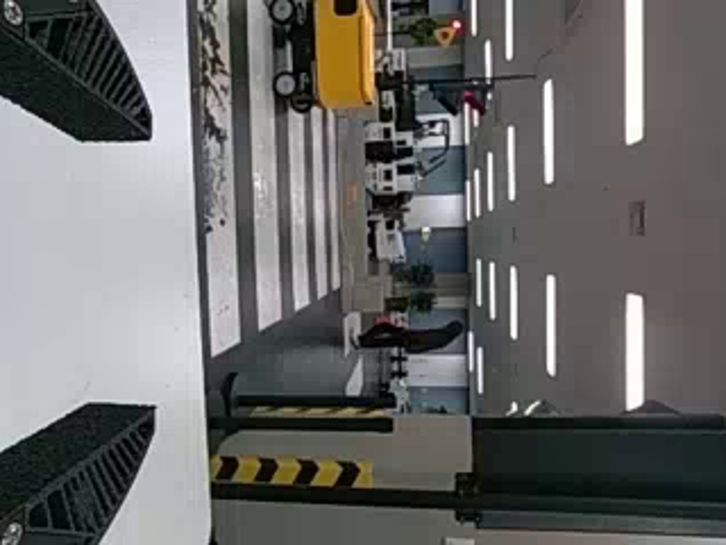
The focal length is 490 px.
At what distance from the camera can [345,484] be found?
2.155 meters

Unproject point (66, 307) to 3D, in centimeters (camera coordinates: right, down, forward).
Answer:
(-22.6, 2.7, 36.2)

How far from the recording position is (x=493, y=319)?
9571 millimetres

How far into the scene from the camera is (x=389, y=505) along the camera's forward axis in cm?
139.3

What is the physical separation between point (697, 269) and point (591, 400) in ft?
7.426

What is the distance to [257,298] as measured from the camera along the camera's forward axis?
309.1 cm

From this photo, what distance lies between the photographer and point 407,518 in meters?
2.164

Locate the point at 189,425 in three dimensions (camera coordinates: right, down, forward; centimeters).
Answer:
(-19.9, 17.5, 55.3)

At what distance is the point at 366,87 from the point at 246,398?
232.2 centimetres

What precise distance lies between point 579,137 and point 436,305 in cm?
615.8

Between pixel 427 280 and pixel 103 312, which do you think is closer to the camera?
pixel 103 312

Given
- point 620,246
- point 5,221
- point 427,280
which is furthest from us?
point 427,280

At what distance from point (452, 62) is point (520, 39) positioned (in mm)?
4617

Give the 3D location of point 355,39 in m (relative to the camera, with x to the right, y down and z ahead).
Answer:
(-0.061, -1.637, 3.448)

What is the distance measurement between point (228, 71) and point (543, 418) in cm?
230.5

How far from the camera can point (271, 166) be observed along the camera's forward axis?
3449mm

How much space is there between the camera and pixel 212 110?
7.979ft

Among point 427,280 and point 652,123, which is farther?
point 427,280

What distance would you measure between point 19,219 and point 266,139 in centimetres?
317.3

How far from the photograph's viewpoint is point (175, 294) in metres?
0.531

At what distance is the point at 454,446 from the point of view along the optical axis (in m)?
2.468

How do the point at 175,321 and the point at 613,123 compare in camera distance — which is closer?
the point at 175,321

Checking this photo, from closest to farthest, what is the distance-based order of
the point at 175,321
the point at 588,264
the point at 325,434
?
the point at 175,321 < the point at 325,434 < the point at 588,264
